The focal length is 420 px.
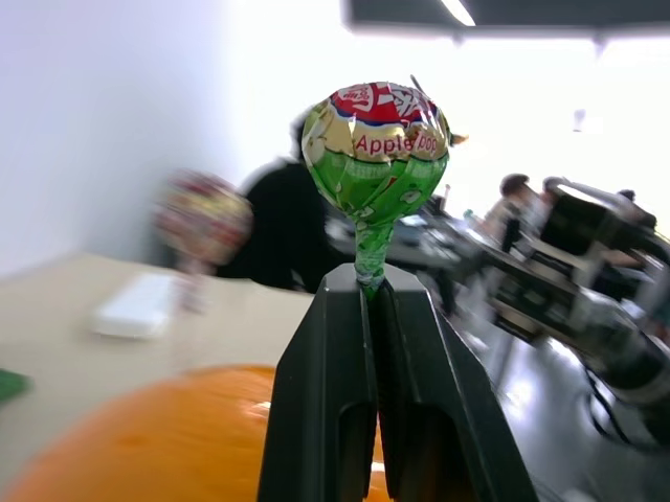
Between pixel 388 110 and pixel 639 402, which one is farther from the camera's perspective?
pixel 639 402

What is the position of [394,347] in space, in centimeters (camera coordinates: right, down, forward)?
(1.0, 1.6, 6.8)

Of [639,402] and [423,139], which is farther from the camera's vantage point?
[639,402]

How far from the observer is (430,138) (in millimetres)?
77

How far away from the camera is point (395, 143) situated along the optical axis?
74 millimetres

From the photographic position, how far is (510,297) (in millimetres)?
290

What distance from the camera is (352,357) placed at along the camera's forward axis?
0.209 feet

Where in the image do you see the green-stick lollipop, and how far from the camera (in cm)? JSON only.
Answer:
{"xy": [378, 145], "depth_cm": 7.4}

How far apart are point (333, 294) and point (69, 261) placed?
2.861 feet

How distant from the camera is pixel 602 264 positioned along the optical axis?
278 mm

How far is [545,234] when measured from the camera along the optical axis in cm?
27.9

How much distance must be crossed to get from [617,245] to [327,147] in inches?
10.61

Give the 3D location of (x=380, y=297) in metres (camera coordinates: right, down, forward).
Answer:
(0.009, 0.009, 0.081)

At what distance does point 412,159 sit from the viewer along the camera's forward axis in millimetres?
74

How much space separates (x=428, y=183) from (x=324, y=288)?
2.8 centimetres

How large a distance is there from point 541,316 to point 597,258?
5.3 centimetres

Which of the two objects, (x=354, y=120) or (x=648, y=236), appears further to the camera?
(x=648, y=236)

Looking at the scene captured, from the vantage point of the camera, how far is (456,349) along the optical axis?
0.066m
